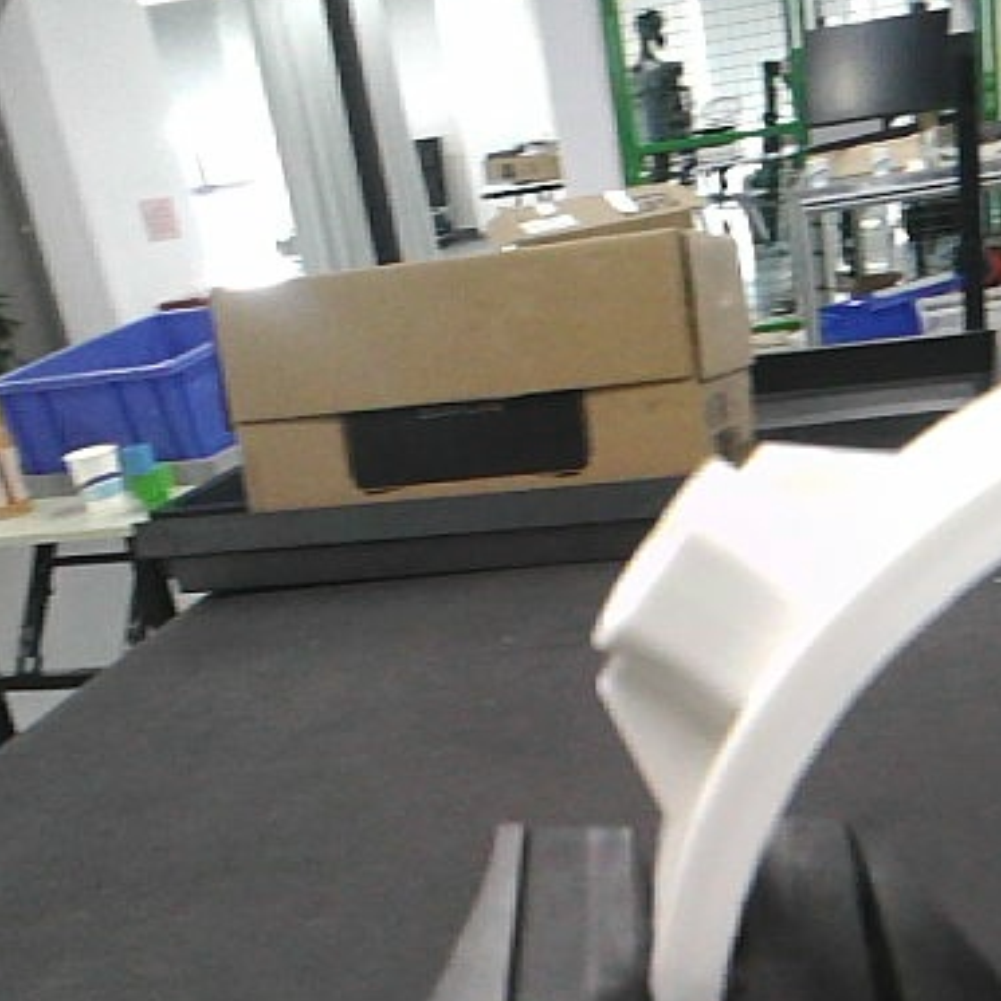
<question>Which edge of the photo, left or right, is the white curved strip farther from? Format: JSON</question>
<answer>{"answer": "left"}</answer>
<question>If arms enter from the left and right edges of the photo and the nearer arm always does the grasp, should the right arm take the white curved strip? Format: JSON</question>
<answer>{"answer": "yes"}</answer>
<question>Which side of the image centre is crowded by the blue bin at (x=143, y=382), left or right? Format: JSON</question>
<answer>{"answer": "left"}</answer>
